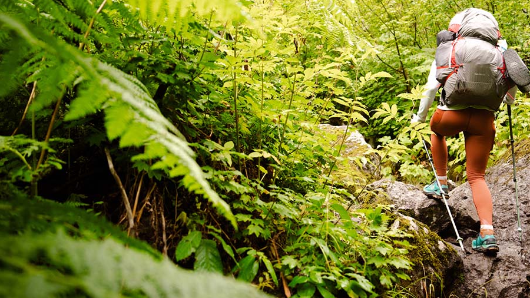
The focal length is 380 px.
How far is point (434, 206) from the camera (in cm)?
276.8
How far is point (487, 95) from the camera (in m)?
2.422
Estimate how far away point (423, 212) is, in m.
2.750
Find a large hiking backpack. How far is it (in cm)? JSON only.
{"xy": [473, 63], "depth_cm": 241.3}
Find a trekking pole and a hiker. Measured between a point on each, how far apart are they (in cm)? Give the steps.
Trekking pole: pixel (514, 169), depth: about 271.8 cm
Hiker: pixel (466, 109), depth: about 256.0 cm
Gap in the image plane: about 59.9 cm
Depth gap = 271.8 - 256.0 = 15.8 cm
Distance = sqrt(gap in the image plane^2 + depth gap^2) = sqrt(59.9^2 + 15.8^2) = 61.9 cm
